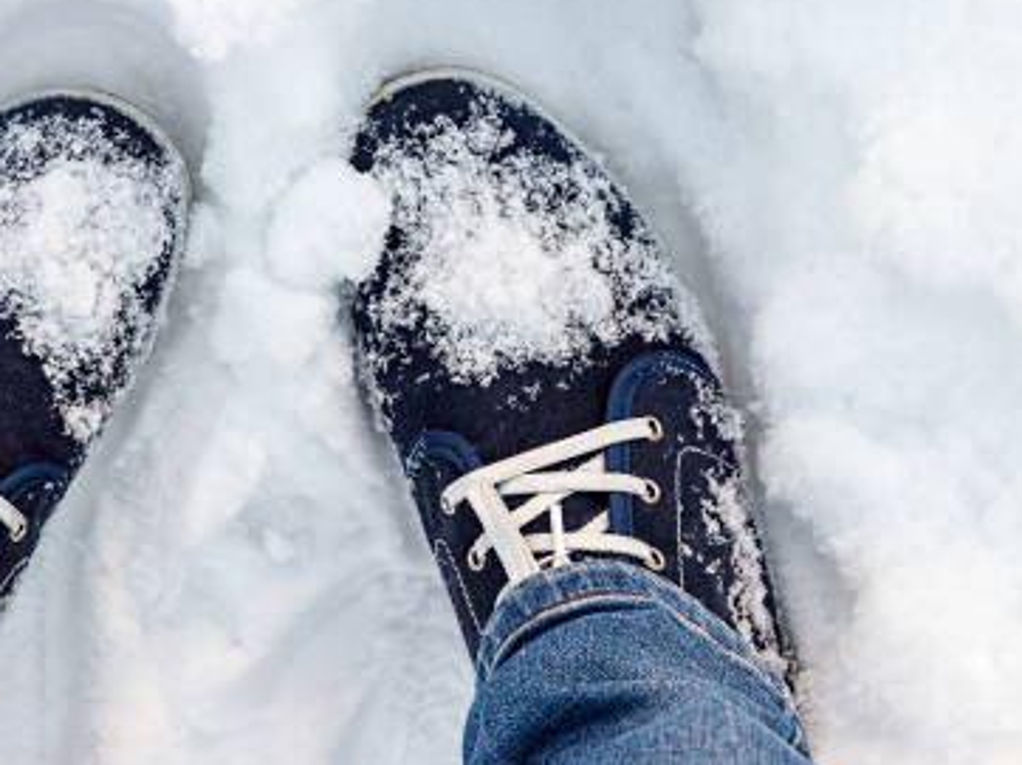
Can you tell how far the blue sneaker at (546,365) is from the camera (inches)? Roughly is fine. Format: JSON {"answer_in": 20}
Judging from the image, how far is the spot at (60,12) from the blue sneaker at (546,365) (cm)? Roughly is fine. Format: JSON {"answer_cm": 18}
